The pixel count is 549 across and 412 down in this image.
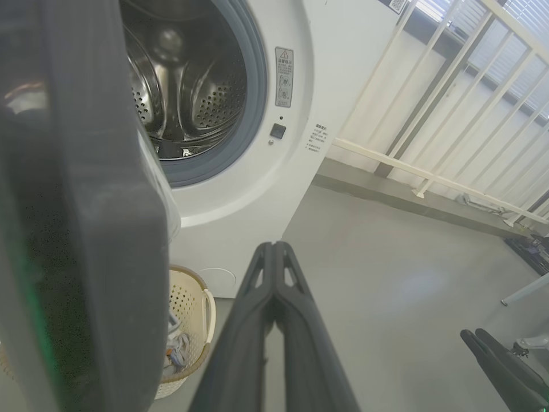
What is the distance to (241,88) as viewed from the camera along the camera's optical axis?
394 mm

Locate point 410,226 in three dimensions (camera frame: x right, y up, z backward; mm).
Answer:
(731, -111, -1520)

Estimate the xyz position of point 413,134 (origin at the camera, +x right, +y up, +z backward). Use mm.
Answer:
(759, 390, -1531)

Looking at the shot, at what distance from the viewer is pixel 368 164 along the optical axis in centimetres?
168.7

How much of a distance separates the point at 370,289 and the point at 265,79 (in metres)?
0.826

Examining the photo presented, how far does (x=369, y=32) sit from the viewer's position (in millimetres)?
364

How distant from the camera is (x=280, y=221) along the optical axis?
0.537 m

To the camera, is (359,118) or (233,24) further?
(359,118)

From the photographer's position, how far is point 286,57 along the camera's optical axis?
0.370 m

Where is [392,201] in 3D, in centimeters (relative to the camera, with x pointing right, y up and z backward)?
(66.7, 2.3, -160.6)

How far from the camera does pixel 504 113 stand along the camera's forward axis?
163.4 centimetres

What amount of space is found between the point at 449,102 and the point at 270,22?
4.986 ft

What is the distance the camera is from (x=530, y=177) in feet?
6.759

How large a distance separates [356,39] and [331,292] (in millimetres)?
728

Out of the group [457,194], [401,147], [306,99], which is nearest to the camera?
[306,99]

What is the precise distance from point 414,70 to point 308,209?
2.757ft

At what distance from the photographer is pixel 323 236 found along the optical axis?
112.0 cm

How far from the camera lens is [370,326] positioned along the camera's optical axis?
841 mm

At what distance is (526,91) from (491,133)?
11.39 inches

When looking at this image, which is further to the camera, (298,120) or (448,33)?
(448,33)

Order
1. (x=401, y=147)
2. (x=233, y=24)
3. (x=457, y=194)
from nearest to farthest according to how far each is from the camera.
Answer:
(x=233, y=24), (x=401, y=147), (x=457, y=194)

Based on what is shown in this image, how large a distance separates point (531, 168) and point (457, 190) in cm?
68.1

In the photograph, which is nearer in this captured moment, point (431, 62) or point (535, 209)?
point (431, 62)
